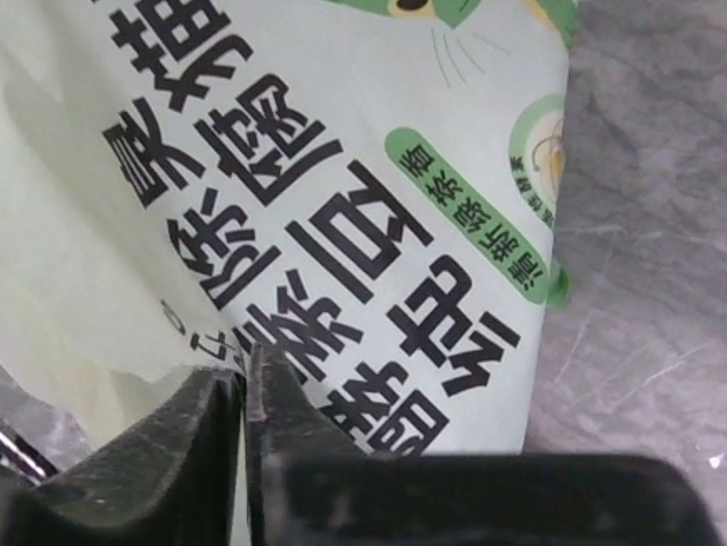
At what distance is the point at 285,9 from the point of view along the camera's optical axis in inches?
6.97

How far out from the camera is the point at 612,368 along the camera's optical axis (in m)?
0.308

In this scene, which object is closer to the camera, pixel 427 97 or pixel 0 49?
pixel 0 49

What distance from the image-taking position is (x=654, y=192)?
0.294m

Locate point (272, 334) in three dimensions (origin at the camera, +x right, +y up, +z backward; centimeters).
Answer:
(-2.1, -1.4, -16.0)

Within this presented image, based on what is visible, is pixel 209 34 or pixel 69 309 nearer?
pixel 69 309

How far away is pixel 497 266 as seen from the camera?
7.06 inches

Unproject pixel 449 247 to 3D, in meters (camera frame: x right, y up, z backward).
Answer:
(0.020, 0.006, -0.177)

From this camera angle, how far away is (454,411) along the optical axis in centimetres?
16.4

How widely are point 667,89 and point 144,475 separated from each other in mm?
266

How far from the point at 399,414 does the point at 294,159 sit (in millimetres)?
64

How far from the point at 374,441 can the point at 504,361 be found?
1.47 inches

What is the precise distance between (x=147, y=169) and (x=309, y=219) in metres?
0.039

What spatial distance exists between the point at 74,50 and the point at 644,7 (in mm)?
221

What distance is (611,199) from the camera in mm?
298

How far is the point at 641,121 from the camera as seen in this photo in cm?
29.2

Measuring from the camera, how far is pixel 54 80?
141 millimetres

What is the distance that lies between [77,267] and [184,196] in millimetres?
35

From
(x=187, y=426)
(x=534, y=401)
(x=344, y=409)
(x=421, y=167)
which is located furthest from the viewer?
(x=534, y=401)

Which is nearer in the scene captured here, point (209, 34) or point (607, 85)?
point (209, 34)

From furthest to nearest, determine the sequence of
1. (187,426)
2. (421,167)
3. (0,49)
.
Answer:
(421,167)
(0,49)
(187,426)

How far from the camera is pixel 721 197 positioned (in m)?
0.290

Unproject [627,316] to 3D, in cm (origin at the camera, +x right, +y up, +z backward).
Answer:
(10.4, -1.7, -30.3)
